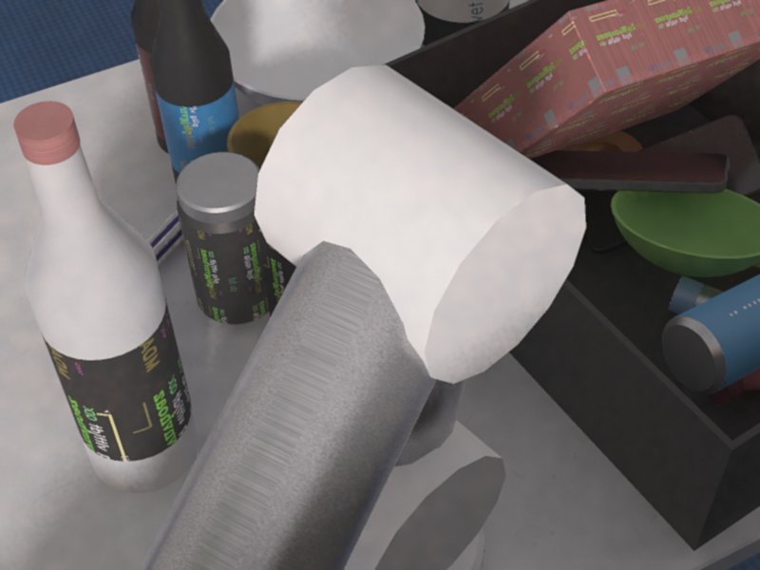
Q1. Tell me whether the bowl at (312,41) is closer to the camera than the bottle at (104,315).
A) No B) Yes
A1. A) No

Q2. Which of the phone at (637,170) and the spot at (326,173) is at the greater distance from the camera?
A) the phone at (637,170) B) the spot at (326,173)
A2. A) the phone at (637,170)

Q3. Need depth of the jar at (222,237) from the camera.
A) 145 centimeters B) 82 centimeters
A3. B) 82 centimeters

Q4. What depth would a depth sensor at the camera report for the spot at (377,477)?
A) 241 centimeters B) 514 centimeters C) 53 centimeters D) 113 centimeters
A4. C) 53 centimeters

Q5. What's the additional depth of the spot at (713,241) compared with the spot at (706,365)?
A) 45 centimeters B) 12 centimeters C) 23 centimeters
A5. B) 12 centimeters

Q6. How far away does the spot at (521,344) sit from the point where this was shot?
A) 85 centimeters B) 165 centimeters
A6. A) 85 centimeters

